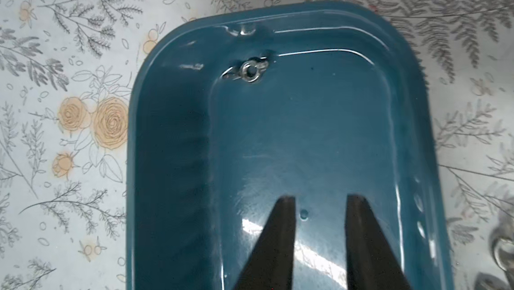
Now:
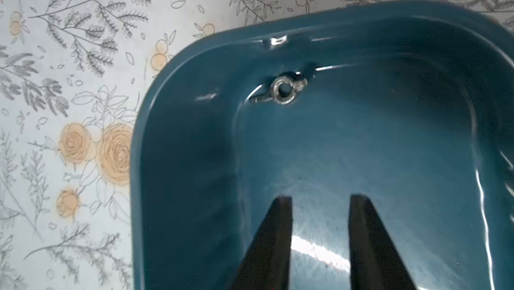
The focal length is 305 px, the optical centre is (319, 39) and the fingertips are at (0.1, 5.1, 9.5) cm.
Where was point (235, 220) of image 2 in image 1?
[205, 173]
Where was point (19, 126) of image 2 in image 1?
[21, 99]
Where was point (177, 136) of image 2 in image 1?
[164, 102]
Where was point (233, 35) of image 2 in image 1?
[212, 20]
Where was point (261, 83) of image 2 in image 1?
[233, 65]
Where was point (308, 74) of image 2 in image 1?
[270, 58]
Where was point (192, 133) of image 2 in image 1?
[176, 100]
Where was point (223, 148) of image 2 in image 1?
[200, 115]
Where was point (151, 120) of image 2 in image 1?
[144, 88]
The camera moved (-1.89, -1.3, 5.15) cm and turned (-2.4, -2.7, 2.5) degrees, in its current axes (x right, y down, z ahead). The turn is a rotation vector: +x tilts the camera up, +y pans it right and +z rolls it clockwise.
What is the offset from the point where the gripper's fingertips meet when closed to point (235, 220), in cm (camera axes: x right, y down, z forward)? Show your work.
In image 1: (205, 173)
Lens distortion: small
With the camera's turn undone = (205, 173) rotated by (2.4, 2.7, -2.5) degrees = (228, 160)
Parallax in y = 160 - 220 = -60 px
Pixels from centre = 160 - 39 = 121 px
Depth = (focal length * move down - pixels from centre * move ahead) / parallax = (305 * (-1.3) - 121 * 5.15) / (-60) = (-396.5 - 623.15) / (-60) = -1019.65 / (-60) = 17.0 cm
Right of the camera ~ -4.7 cm
Down from the camera ~ 9.4 cm
Offset = (right, down, depth) - fingertips = (-4.7, 9.4, 17.0) - (0.1, 5.1, 9.5) = (-4.8, 4.3, 7.5) cm
Between the fingers? no
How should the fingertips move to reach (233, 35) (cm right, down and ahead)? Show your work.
In image 1: (212, 20)
Lens distortion: small
With the camera's turn undone = (212, 20) rotated by (2.4, 2.7, -2.5) degrees = (227, 12)
Parallax in y = 12 - 35 = -23 px
Pixels from centre = 12 - 39 = -27 px
Depth = (focal length * move down - pixels from centre * move ahead) / parallax = (305 * (-1.3) - (-27) * 5.15) / (-23) = (-396.5 - (-139.05)) / (-23) = -257.45 / (-23) = 11.2 cm
Right of the camera = (x - centre x) * depth / focal length = (233 - 319) * 11.2 / 305 = -3.2 cm
Down from the camera = (y - centre y) * depth / focal length = (35 - 39) * 11.2 / 305 = -0.1 cm
Offset = (right, down, depth) - fingertips = (-3.2, -0.1, 11.2) - (0.1, 5.1, 9.5) = (-3.3, -5.2, 1.7) cm
Between the fingers? no
